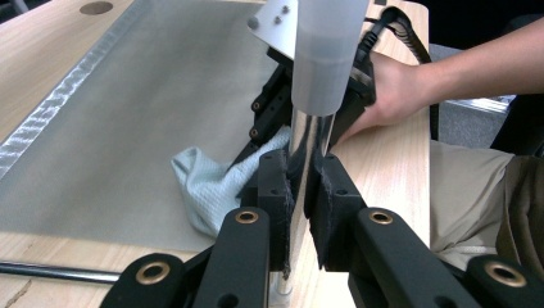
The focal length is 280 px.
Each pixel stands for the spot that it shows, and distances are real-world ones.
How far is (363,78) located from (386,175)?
0.119 metres

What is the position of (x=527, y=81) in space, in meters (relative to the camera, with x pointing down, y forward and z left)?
(-0.068, 0.259, -0.240)

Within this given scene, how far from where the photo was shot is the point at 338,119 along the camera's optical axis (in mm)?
201

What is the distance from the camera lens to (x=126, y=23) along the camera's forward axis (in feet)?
1.371

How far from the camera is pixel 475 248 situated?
314 mm

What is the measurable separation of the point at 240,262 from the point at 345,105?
16.1 cm

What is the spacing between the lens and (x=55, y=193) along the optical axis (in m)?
0.237

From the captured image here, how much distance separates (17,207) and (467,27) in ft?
5.023

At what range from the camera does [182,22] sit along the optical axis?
0.426m

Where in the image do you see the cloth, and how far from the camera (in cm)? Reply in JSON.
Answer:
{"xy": [205, 184], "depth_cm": 20.7}

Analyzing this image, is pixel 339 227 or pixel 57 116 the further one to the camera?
pixel 57 116

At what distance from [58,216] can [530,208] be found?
0.464 metres

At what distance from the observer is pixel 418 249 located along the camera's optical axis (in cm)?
6.0

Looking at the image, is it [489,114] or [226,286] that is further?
[489,114]

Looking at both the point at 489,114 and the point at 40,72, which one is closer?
the point at 40,72

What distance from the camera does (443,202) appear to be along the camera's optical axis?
0.338 metres

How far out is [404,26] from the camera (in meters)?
0.193

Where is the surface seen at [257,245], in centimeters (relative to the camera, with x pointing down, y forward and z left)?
(2.0, 6.2, 0.3)
